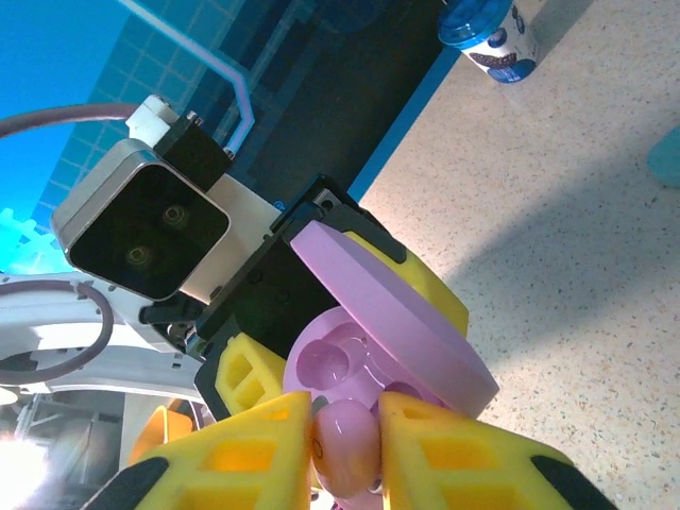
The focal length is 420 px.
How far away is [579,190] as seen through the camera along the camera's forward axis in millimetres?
399

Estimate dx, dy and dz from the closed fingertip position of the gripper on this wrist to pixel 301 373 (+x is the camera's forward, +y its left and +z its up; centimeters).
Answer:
(2.8, 1.3, 0.1)

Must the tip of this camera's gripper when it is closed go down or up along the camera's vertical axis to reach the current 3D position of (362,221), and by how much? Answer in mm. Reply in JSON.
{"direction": "up", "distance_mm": 48}

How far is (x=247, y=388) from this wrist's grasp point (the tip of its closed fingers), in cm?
5.3

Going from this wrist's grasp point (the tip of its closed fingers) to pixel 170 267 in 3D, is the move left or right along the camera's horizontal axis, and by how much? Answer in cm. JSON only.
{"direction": "left", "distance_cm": 6.1}

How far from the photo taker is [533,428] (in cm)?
34.4

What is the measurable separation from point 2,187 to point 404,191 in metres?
0.566

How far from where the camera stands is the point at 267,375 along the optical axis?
0.133 metres

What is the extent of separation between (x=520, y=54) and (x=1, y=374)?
61.0 cm

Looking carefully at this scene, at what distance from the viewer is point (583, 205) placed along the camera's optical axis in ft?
1.277

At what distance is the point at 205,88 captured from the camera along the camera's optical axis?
60.7cm

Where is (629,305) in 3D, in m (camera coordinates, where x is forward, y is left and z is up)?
(0.326, -0.228, -0.037)

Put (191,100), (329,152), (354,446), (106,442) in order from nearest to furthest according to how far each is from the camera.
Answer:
(354,446), (191,100), (329,152), (106,442)

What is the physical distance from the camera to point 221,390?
0.140m

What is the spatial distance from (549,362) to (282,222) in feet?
0.953

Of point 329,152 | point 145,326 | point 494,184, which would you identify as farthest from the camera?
point 329,152

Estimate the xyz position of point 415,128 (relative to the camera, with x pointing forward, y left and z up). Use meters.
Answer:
(0.657, -0.118, 0.208)

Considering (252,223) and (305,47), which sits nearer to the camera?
(252,223)

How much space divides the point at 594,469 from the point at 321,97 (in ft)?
1.965

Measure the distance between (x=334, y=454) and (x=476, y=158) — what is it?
0.504 metres

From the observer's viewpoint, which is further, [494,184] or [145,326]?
[494,184]

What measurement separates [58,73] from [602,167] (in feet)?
2.143

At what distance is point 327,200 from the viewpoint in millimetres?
178

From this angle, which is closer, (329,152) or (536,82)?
(536,82)

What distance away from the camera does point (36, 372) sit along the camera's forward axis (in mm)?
331

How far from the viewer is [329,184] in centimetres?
18.0

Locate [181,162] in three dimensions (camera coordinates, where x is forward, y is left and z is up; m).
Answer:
(0.141, 0.054, 0.033)
